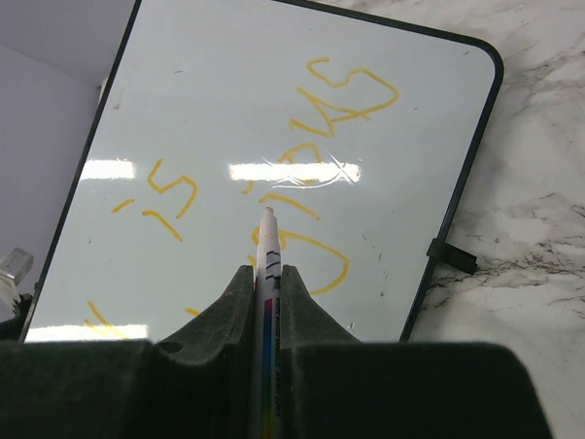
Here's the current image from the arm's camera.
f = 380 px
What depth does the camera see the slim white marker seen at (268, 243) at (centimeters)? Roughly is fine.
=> Roughly 16 cm from the viewpoint.
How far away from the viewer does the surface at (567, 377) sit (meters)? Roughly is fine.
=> Roughly 0.23 m from the viewpoint.
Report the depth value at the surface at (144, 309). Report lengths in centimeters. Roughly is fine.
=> Roughly 30 cm.
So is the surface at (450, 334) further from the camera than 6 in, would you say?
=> Yes
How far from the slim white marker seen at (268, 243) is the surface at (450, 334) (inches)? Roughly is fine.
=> About 7 in apart.
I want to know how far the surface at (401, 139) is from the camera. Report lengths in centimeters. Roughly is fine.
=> It's roughly 27 cm from the lens.
